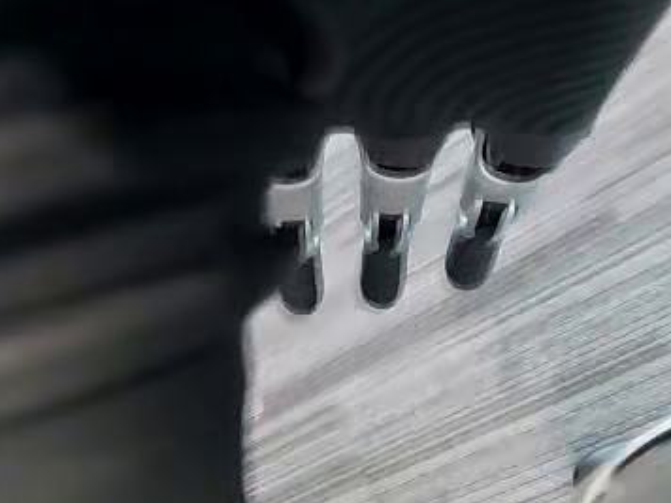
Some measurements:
Query: Need depth of the point at x=583, y=243 from the camera.
Result: approximately 53.9 cm
Query: Need depth of the point at x=553, y=44 from the camera.
Result: approximately 7.2 cm
Query: Need depth of the point at x=381, y=272 from the camera.
Result: approximately 18.9 cm
Query: Need depth of the point at x=475, y=162 from the camera.
Result: approximately 13.0 cm
Query: Need depth of the point at x=532, y=164 from the camera.
Result: approximately 11.0 cm
Query: Need depth of the point at x=430, y=31 from the camera.
Result: approximately 6.6 cm
Query: Distance of the point at x=441, y=366 from the lens?
Result: approximately 57.4 cm
